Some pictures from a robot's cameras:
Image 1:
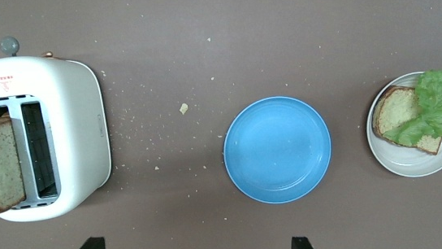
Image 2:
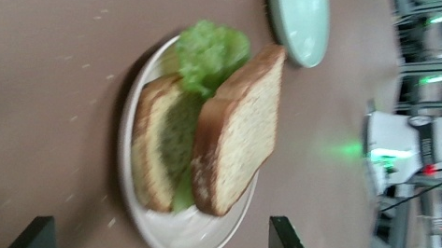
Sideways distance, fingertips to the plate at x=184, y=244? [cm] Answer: right: 0.9
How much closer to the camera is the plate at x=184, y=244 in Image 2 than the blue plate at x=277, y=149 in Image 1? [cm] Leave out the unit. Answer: 27.3
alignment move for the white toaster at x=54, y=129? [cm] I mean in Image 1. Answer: left: 20.7, up: 3.3
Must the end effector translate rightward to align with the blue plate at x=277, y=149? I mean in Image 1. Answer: Yes
